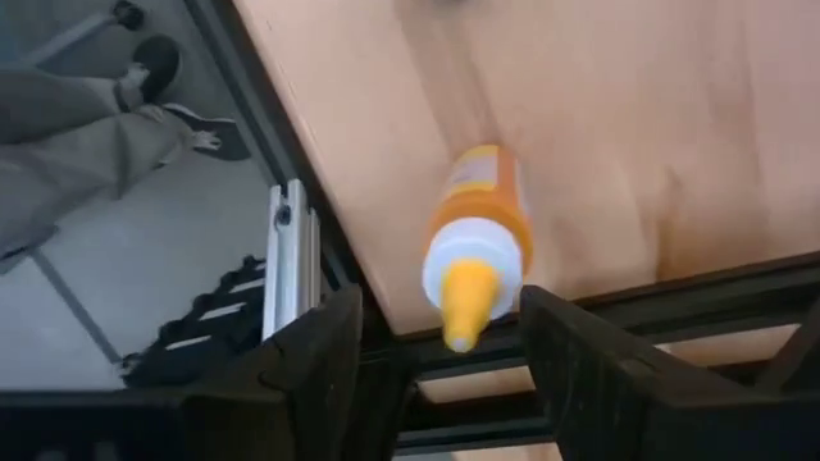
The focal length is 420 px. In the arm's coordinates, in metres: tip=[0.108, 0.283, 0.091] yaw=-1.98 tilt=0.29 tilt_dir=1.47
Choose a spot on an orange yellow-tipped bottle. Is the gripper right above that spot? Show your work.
Orange yellow-tipped bottle: pixel (479, 251)
Going straight down, the gripper lands at: (488, 184)
Offset right in the image: about 0.006 m (measured in the arm's xy plane; from this camera angle, the point appears left of the landing spot)
Offset up in the image: about 0.010 m (measured in the arm's xy plane; from this camera angle, the point appears below the landing spot)
Image right, in the arm's axes = (cos(yaw), sin(yaw)) = (cos(-1.98), sin(-1.98)) = (-0.398, -0.917)
Image up, in the arm's axes = (-sin(yaw), cos(yaw)) = (0.917, -0.398)
Move = offset right * image right + offset up * image up = 0.006 * (-0.398, -0.917) + 0.010 * (0.917, -0.398) = (0.007, -0.009) m
New position = tip + move = (0.108, 0.283) + (0.007, -0.009) = (0.115, 0.274) m
Length of the move = sqrt(0.007^2 + (-0.009)^2) = 0.011 m
Lined up (within 0.02 m)? 0.011 < 0.02, so yes
